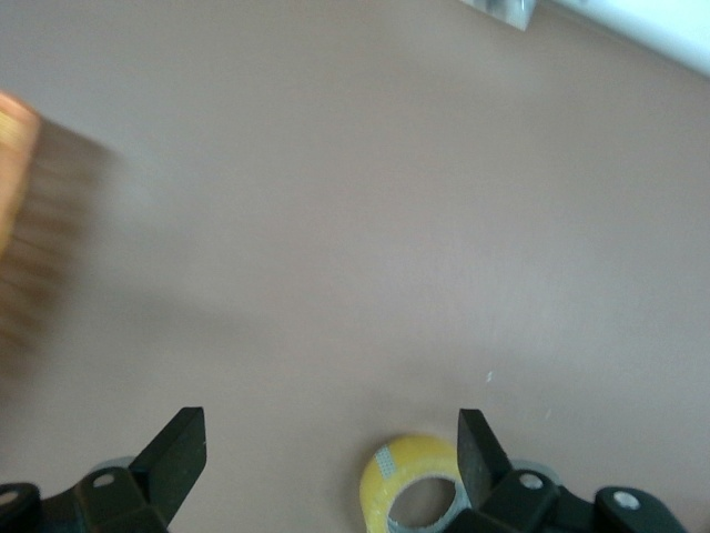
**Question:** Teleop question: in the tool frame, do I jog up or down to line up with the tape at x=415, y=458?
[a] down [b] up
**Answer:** [a]

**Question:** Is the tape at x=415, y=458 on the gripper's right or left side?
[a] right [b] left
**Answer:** [a]

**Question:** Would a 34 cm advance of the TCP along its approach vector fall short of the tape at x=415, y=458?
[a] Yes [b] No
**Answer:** [b]

